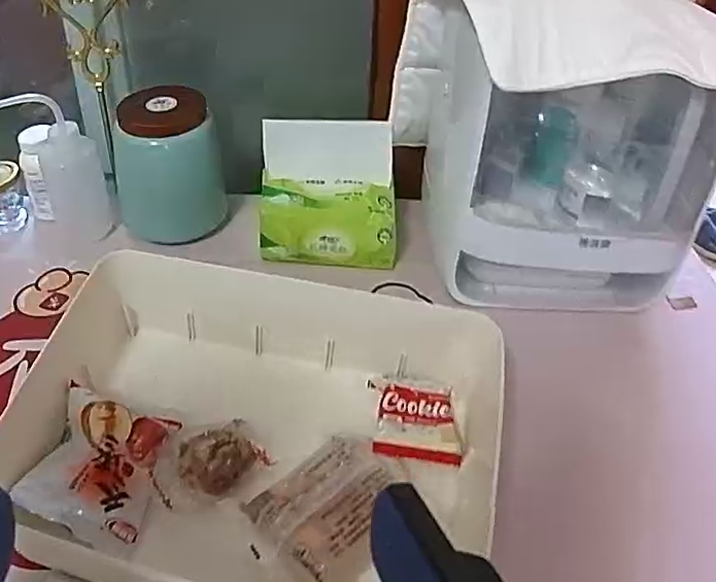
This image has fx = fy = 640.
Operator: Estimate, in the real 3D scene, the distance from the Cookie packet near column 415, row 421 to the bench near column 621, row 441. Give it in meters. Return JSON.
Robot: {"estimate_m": 0.187}
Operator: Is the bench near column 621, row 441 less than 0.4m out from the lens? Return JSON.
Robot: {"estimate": false}
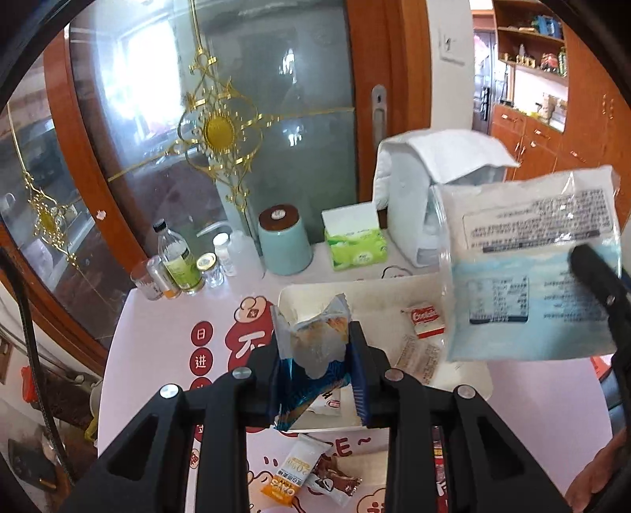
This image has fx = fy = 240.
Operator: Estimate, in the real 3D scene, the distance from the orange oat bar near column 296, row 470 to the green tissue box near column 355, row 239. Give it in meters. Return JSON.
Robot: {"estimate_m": 0.443}
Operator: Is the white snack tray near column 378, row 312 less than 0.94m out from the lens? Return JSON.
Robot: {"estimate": true}
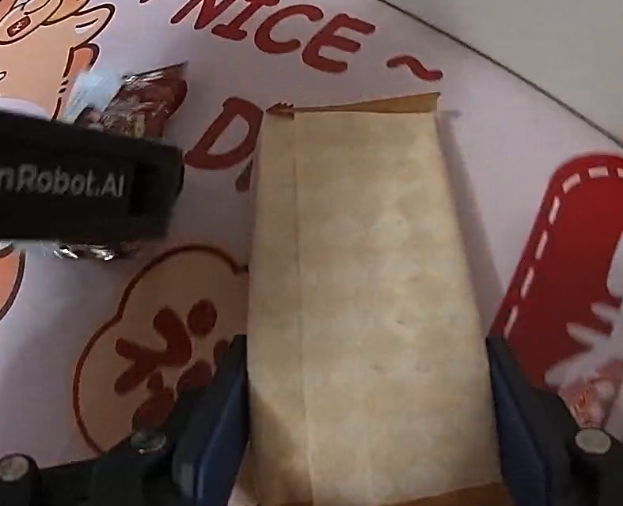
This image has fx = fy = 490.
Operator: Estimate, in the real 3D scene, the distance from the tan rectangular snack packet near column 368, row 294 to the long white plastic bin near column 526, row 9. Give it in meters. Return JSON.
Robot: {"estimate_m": 0.097}
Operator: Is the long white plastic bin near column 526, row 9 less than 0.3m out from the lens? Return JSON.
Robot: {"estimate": true}
